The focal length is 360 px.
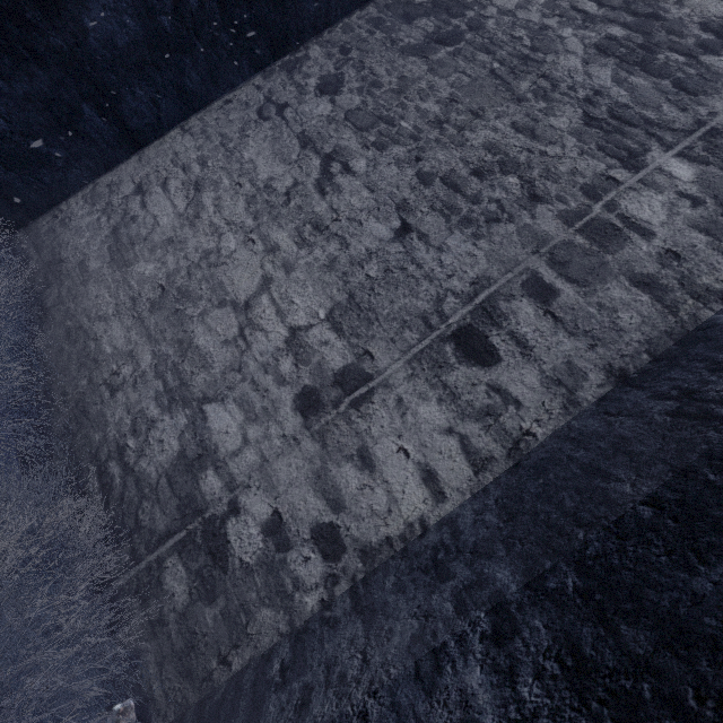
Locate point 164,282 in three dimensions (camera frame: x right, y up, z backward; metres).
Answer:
(-1.40, 0.56, -2.57)

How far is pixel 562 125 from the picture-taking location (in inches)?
93.1

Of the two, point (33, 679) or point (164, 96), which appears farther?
point (164, 96)

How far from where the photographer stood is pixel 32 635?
1466 millimetres

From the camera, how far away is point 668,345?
5.82 ft

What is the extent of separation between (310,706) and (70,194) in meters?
4.01

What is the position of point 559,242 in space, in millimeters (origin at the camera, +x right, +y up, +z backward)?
(1141, 686, -2080)

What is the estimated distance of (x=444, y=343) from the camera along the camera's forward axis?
2.00 metres

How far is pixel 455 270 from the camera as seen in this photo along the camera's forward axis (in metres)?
2.15

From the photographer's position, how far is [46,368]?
251 centimetres

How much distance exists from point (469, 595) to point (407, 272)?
166 cm

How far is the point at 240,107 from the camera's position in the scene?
311cm

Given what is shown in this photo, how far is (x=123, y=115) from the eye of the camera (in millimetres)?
2941

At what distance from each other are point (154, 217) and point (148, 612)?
8.72 ft

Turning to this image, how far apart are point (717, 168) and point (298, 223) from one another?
2.50 metres

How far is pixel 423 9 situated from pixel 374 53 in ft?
2.00

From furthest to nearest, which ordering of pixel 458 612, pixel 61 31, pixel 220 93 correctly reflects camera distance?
1. pixel 220 93
2. pixel 61 31
3. pixel 458 612

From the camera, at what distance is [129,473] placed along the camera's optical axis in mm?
2105

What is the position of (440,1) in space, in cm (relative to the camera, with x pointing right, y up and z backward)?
(67, 306, -307)

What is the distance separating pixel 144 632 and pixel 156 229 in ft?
8.53

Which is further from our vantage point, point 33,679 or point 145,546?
point 145,546

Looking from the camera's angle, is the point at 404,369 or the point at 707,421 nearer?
the point at 707,421

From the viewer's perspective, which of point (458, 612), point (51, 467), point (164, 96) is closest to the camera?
point (458, 612)
